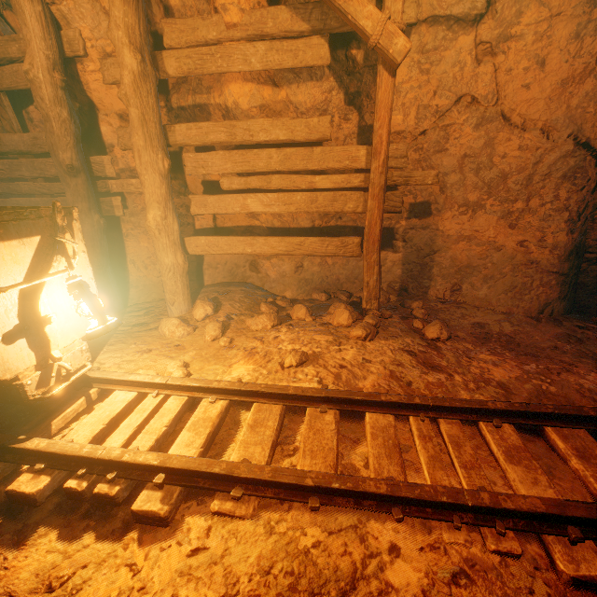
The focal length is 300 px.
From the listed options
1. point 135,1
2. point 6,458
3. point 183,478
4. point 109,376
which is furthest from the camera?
point 135,1

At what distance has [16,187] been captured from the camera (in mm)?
4152

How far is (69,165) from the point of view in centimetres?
359

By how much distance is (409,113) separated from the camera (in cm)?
354

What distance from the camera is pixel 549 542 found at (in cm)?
137

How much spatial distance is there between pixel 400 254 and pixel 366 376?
7.23ft

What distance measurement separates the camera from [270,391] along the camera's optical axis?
7.48ft

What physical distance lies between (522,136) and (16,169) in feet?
20.9

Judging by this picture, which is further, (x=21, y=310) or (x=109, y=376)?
(x=109, y=376)

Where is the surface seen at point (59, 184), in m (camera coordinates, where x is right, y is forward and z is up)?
(-3.23, 4.04, 1.54)

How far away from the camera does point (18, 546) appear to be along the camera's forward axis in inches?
62.0

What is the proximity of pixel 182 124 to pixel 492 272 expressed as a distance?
4.17 metres

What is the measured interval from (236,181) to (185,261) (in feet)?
4.07

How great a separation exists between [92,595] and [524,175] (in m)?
4.95

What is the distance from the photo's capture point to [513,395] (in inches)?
99.8

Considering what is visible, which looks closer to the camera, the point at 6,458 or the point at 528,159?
the point at 6,458

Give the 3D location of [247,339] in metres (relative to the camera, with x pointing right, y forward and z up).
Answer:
(-0.59, 3.45, -0.47)

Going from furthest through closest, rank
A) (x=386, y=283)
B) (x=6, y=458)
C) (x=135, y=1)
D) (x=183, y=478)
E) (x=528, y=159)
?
1. (x=386, y=283)
2. (x=528, y=159)
3. (x=135, y=1)
4. (x=6, y=458)
5. (x=183, y=478)

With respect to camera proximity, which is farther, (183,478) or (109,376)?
(109,376)

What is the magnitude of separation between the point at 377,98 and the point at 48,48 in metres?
3.62

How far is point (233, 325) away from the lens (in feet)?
12.5

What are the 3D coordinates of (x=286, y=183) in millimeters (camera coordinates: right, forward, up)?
(-141, 3619, 1397)

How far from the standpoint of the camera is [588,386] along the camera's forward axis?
2504mm
